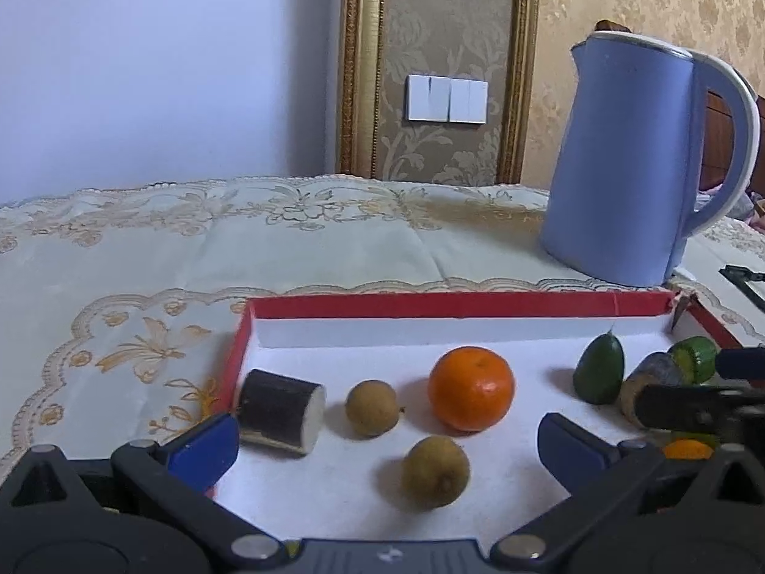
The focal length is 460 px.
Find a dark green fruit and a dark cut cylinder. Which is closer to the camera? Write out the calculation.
Dark green fruit: pixel (601, 368), depth ≈ 23.6 cm
Dark cut cylinder: pixel (279, 412), depth ≈ 18.8 cm
Compare the depths: 18.8 < 23.6
Closer: dark cut cylinder
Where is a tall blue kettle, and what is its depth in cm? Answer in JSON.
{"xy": [640, 164], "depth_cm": 33.9}
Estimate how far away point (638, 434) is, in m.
0.221
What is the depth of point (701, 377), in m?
0.240
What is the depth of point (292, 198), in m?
0.518
